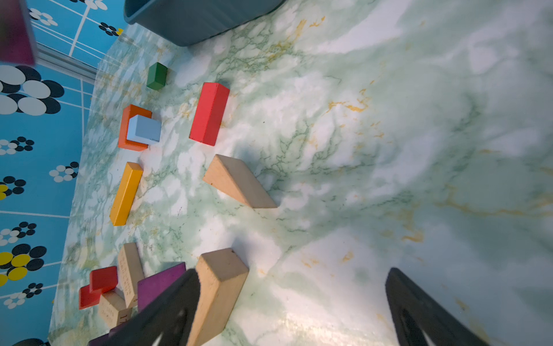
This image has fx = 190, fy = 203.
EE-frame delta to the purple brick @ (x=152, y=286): 6 inches left, 4 inches down and 3 inches forward
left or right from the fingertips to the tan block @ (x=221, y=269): left
